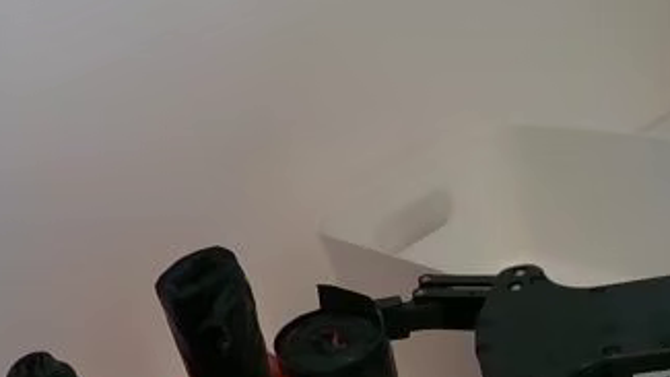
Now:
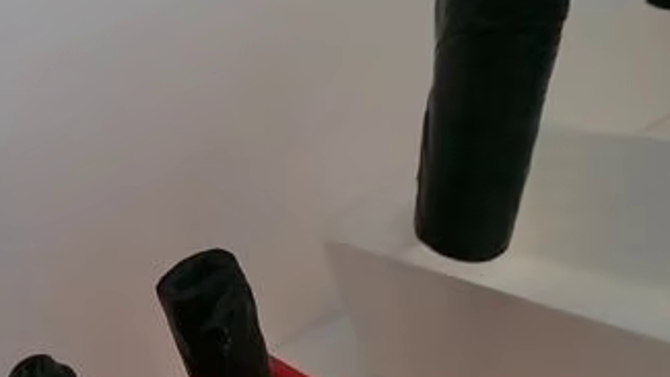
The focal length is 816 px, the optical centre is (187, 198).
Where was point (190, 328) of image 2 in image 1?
[189, 326]
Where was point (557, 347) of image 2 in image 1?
hidden
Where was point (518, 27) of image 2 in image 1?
moved
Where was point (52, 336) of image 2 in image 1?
[51, 335]
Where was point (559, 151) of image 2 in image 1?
[559, 149]
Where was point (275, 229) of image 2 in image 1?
[274, 227]
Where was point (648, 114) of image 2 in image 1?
[647, 112]
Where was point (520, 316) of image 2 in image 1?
hidden
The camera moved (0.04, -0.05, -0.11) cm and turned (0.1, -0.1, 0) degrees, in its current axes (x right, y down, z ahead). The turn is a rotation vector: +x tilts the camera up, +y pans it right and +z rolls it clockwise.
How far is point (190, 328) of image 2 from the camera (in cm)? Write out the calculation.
Match in image 1: (189, 326)
Lens distortion: small
Without the rotation = (189, 326) rotated by (-0.1, 0.1, 0) degrees = (190, 327)
Shift in y = 327 - 328 = -1 px, too small to triangulate
Depth by eye: about 39.3 cm
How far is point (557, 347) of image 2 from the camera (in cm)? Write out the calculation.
Match in image 1: hidden, so can't triangulate
Depth by eye: about 38.4 cm
